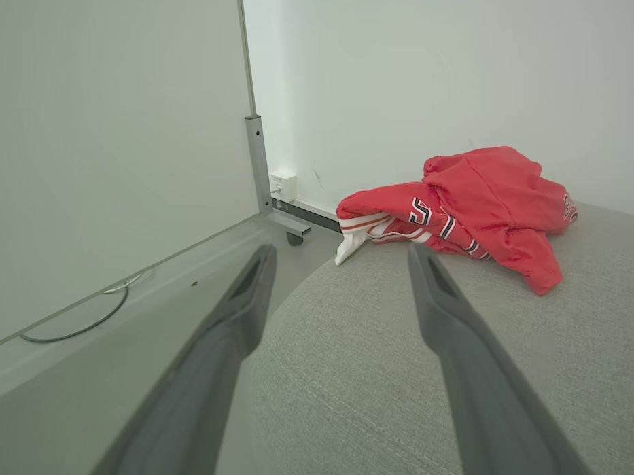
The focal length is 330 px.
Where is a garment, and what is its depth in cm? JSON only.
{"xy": [484, 208], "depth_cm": 35.2}
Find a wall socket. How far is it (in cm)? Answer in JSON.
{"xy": [281, 180], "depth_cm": 107.0}
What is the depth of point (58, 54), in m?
0.55
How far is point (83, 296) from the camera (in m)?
0.71
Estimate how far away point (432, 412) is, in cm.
24.6
